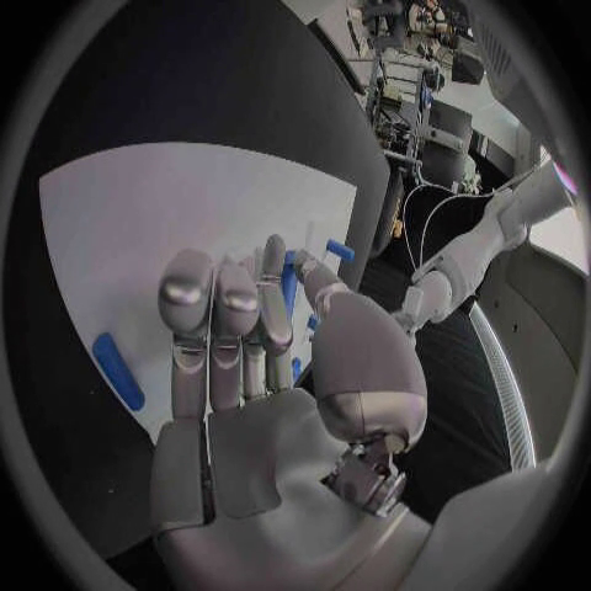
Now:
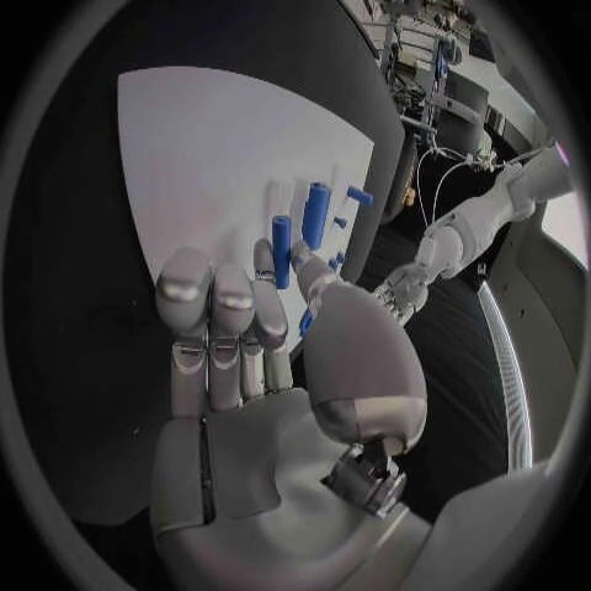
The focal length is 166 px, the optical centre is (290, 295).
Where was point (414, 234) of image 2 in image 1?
[403, 264]
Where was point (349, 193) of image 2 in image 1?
[329, 248]
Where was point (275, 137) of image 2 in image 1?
[230, 209]
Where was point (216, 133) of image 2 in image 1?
[153, 222]
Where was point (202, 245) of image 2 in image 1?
[155, 340]
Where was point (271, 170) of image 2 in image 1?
[228, 248]
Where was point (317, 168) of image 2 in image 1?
[288, 231]
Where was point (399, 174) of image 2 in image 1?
[386, 208]
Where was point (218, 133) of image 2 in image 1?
[156, 222]
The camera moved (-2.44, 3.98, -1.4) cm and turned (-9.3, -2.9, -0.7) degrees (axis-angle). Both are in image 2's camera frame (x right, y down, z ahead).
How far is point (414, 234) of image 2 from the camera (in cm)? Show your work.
Match in image 1: (403, 264)
Lens distortion: too large to triangulate
Estimated depth: about 225.6 cm
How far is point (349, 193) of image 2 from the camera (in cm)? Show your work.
Match in image 1: (329, 248)
Lens distortion: too large to triangulate
Estimated depth: about 24.6 cm
